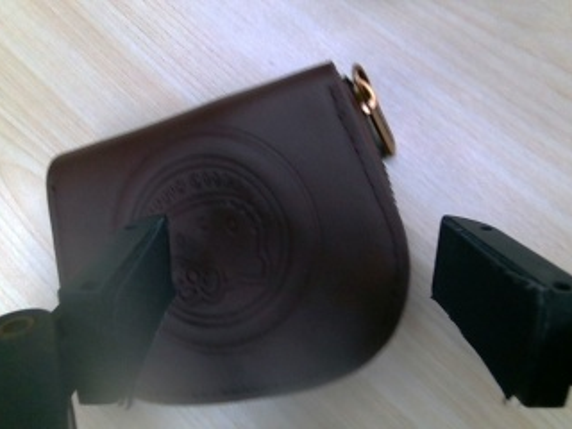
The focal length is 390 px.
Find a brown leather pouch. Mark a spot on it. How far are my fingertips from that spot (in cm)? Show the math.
Where the fingertips would meet: pixel (298, 236), depth ≈ 11.2 cm
Brown leather pouch: pixel (258, 170), depth ≈ 10.4 cm
Forward = object depth - fingertip depth = 10.4 - 11.2 = -0.8 cm
Right of the fingertips ≈ -1.1 cm
Down from the fingertips ≈ -1.8 cm
Total distance = √(forward² + right² + down²) = √((-0.8)² + (-1.1)² + (-1.8)²) = 2.3 cm
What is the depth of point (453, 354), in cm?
12.9
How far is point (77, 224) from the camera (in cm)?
12.0
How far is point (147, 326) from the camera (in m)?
0.079
